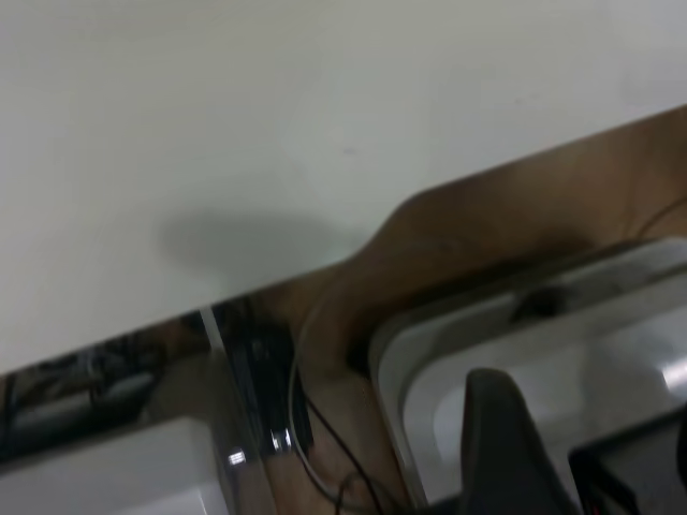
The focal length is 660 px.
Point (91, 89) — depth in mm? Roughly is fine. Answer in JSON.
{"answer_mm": 379}
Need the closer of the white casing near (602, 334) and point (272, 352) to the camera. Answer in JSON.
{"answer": "white casing near (602, 334)"}
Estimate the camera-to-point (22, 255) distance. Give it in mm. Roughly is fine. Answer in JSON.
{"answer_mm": 382}
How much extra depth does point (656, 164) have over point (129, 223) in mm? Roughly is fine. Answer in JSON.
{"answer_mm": 948}
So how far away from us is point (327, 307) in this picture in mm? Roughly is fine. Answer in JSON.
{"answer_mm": 1242}
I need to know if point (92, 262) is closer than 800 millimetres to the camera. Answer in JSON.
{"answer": true}
